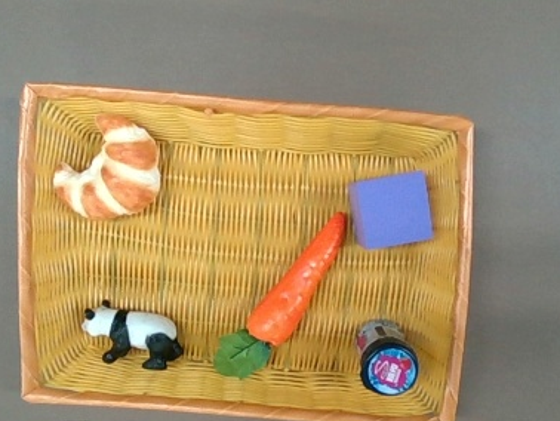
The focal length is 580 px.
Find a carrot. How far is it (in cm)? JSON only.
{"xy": [273, 320], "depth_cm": 53.3}
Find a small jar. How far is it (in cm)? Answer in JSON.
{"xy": [388, 360], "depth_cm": 48.7}
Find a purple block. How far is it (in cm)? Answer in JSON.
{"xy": [388, 205], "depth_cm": 49.7}
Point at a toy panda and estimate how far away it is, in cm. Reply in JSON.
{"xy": [145, 331], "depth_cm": 53.9}
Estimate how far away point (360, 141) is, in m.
0.53
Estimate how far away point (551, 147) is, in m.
0.56
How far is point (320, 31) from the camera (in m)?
0.55
